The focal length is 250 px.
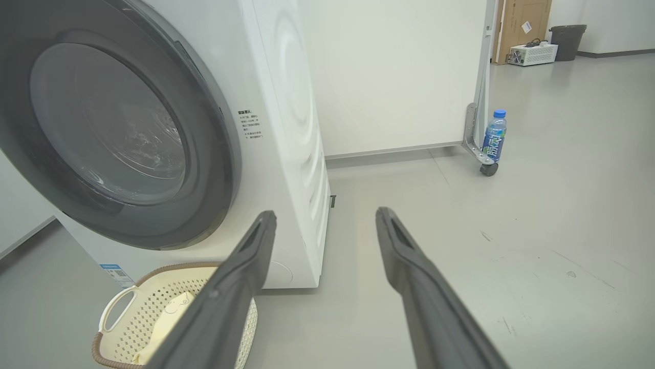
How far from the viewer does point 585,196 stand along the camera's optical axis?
768 mm

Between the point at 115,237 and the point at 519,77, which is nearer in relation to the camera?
the point at 115,237

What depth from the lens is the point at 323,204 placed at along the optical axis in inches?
31.10

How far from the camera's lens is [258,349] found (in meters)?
0.542

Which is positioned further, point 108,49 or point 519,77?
point 519,77

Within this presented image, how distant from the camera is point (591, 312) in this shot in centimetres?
48.9

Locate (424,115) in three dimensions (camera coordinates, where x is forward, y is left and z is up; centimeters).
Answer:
(102.0, -39.7, 27.5)

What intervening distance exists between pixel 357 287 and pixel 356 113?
668 millimetres

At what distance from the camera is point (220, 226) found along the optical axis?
532 mm

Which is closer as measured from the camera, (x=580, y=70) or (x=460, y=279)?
(x=460, y=279)

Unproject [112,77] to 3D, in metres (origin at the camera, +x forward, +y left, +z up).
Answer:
(0.407, 0.353, 0.176)

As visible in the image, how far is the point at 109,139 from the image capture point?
19.69 inches

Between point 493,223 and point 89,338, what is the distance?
114.9cm

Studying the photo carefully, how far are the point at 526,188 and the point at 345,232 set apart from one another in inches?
25.17

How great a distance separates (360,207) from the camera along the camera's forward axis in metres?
0.905

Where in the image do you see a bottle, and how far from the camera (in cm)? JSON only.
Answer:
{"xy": [494, 135], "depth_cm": 96.9}

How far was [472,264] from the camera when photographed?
64.1 centimetres

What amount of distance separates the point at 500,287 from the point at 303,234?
472mm
